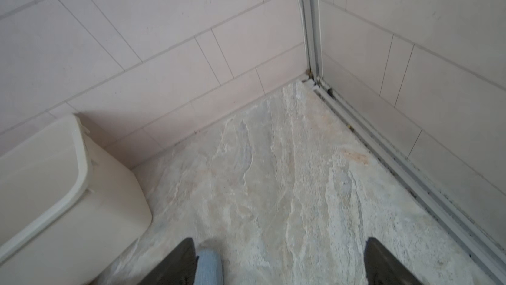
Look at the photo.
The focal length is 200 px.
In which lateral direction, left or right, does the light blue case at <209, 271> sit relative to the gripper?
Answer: left
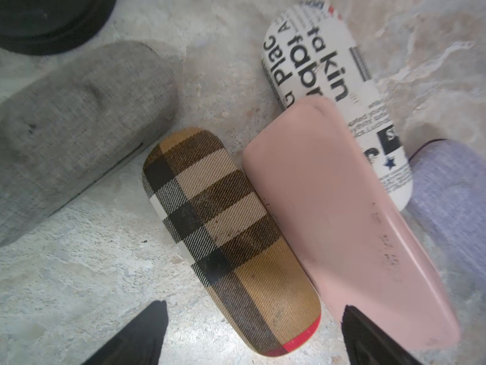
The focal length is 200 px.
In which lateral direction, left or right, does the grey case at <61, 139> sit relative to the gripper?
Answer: left
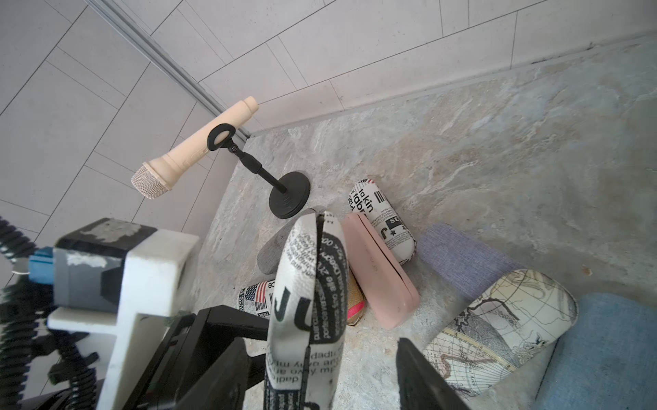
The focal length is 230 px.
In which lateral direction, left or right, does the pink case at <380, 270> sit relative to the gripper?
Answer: right
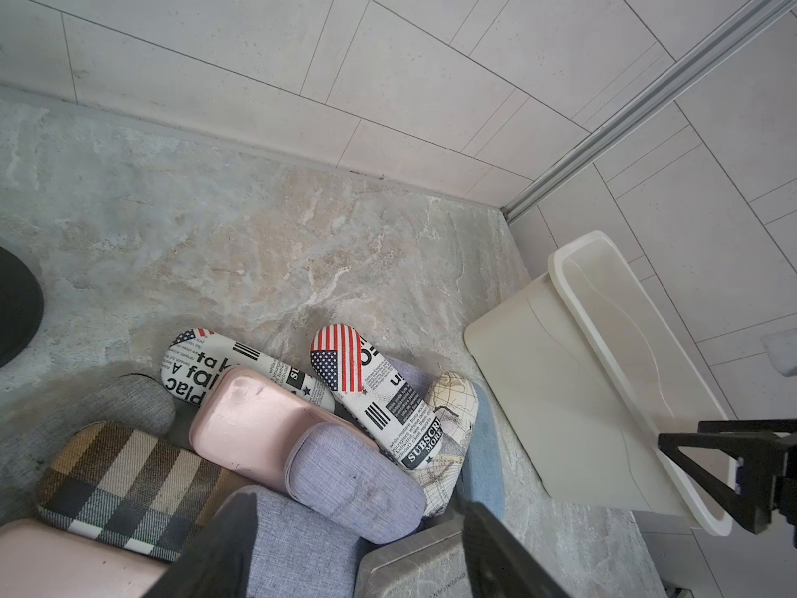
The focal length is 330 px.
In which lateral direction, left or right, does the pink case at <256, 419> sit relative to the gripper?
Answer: left
